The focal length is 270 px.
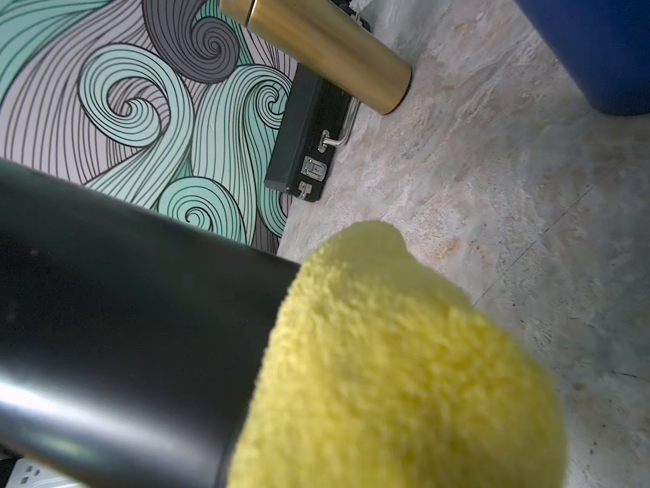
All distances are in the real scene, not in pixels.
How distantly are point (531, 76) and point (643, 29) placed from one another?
0.367ft

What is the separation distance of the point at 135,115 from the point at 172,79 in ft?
0.316

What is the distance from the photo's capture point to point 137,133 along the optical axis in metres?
0.539

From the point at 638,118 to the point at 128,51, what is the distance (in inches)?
27.50

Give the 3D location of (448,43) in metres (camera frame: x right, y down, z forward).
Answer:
(0.139, -0.209, 0.301)

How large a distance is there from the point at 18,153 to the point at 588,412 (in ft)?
2.520

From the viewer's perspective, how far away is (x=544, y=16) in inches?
4.71

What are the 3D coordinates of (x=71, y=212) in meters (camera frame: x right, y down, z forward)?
(-0.066, -0.008, 0.073)

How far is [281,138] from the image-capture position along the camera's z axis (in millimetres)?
583

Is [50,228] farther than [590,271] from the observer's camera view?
No

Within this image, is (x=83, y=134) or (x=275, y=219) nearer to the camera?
(x=83, y=134)

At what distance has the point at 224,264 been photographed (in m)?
0.072

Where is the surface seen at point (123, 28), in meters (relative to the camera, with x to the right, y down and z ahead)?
(-0.363, -0.362, 0.500)

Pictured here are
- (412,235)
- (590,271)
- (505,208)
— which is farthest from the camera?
(412,235)

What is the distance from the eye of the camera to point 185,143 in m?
0.576

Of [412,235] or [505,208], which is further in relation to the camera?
[412,235]

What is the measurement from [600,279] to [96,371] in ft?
0.727

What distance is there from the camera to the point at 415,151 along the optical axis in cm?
30.6

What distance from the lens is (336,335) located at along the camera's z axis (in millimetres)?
50

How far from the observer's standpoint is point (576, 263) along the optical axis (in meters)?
0.160

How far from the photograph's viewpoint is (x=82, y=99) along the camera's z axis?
49.5cm

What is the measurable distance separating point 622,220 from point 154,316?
0.222 m

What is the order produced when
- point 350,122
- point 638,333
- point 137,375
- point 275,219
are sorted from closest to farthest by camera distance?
point 137,375, point 638,333, point 350,122, point 275,219
